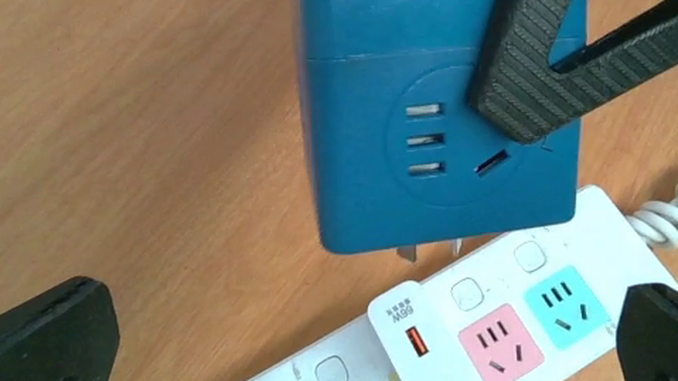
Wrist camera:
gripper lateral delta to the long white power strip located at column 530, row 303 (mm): right by 86
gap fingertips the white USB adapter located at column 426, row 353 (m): 0.165
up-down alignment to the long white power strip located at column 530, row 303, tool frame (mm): down by 149
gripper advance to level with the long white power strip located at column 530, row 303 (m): 0.153
